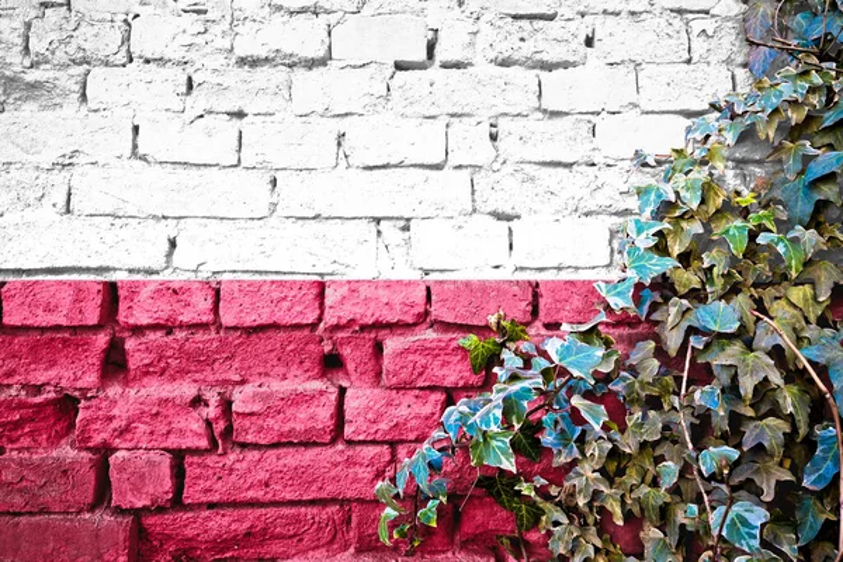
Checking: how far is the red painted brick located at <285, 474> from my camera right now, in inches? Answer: 36.4 inches
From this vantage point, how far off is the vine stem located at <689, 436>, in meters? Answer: 0.911 meters
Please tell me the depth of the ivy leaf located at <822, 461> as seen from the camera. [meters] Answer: 0.905 meters
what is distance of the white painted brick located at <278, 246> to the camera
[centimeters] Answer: 96.6 centimeters
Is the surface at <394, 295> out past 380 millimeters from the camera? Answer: Yes
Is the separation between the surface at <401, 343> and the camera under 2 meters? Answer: Yes
